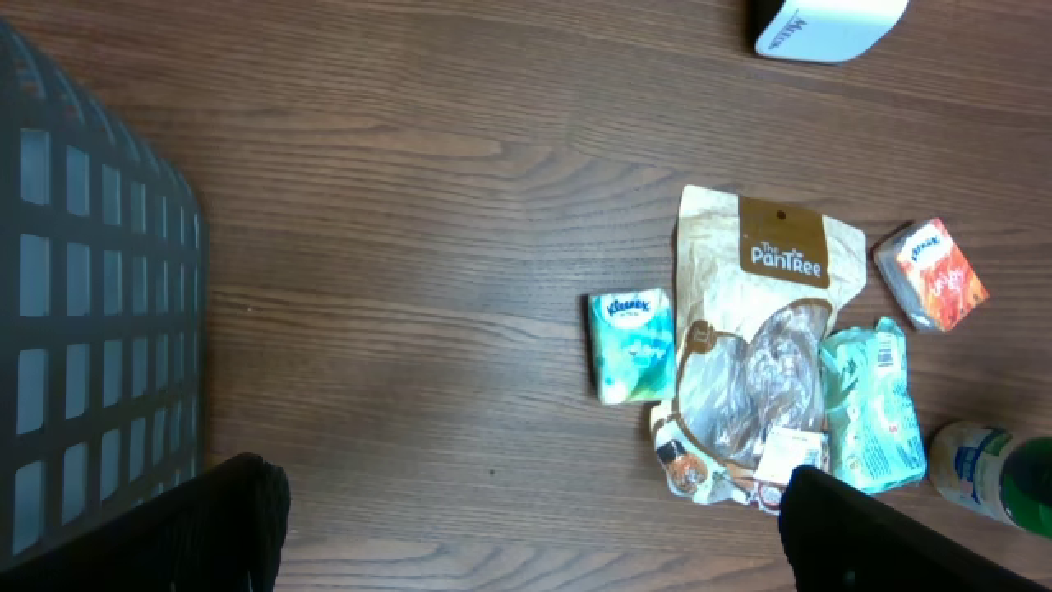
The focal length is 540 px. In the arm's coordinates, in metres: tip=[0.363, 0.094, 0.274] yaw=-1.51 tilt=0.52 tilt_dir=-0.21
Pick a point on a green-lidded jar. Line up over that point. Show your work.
Green-lidded jar: at (992, 462)
Spot straight below the gripper: (465, 363)
Error right in the image ≈ 0.372 m
Error up in the image ≈ -0.068 m
Image right, in the arm's axes = (cos(yaw), sin(yaw)) = (cos(-1.51), sin(-1.51)) = (0.061, -0.998)
Image up, in the arm's axes = (-sin(yaw), cos(yaw)) = (0.998, 0.061)
Move = error right × image right + error up × image up = 0.372 × (0.061, -0.998) + (-0.068) × (0.998, 0.061) = (-0.045, -0.375) m
Target = tip + move = (0.363, 0.094) + (-0.045, -0.375) = (0.318, -0.281) m
Length of the move = √((-0.045)² + (-0.375)²) = 0.378 m
Lined up before moving (within 0.02 m)? 0.378 ≥ 0.02, so no
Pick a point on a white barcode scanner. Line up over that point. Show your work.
White barcode scanner: at (824, 32)
Spot straight below the gripper: (465, 363)
Error right in the image ≈ 0.250 m
Error up in the image ≈ 0.240 m
Image right, in the arm's axes = (cos(yaw), sin(yaw)) = (cos(-1.51), sin(-1.51)) = (0.061, -0.998)
Image up, in the arm's axes = (-sin(yaw), cos(yaw)) = (0.998, 0.061)
Move = error right × image right + error up × image up = 0.250 × (0.061, -0.998) + 0.240 × (0.998, 0.061) = (0.255, -0.235) m
Target = tip + move = (0.363, 0.094) + (0.255, -0.235) = (0.618, -0.141) m
Length of the move = √(0.255² + (-0.235)²) = 0.347 m
Lined up before moving (within 0.02 m)? 0.347 ≥ 0.02, so no
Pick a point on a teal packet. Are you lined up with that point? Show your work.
Teal packet: at (878, 461)
Spot straight below the gripper: (465, 363)
Error right in the image ≈ 0.299 m
Error up in the image ≈ -0.069 m
Image right, in the arm's axes = (cos(yaw), sin(yaw)) = (cos(-1.51), sin(-1.51)) = (0.061, -0.998)
Image up, in the arm's axes = (-sin(yaw), cos(yaw)) = (0.998, 0.061)
Move = error right × image right + error up × image up = 0.299 × (0.061, -0.998) + (-0.069) × (0.998, 0.061) = (-0.051, -0.303) m
Target = tip + move = (0.363, 0.094) + (-0.051, -0.303) = (0.312, -0.209) m
Length of the move = √((-0.051)² + (-0.303)²) = 0.307 m
Lined up (within 0.02 m)? 0.307 ≥ 0.02, so no
